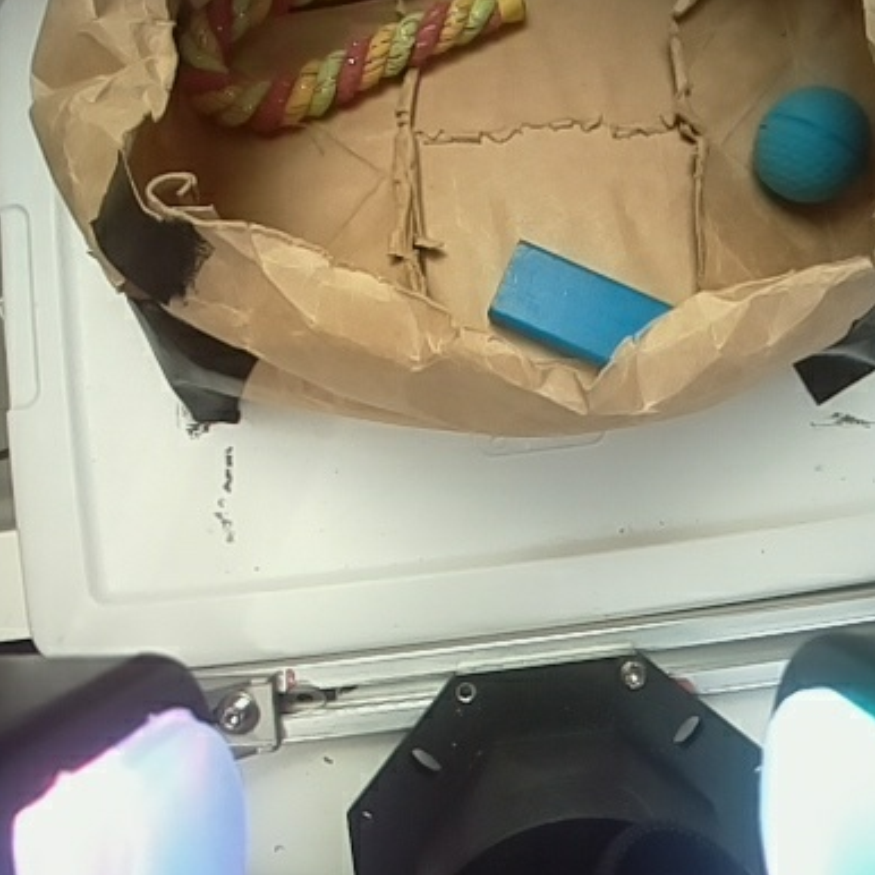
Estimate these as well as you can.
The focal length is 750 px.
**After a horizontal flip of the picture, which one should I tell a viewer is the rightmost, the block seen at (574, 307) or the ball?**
the block

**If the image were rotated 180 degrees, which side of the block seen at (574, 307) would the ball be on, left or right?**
left

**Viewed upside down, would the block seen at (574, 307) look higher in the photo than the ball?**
yes

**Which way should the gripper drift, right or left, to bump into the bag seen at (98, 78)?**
left

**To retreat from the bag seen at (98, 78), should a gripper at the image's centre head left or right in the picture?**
right

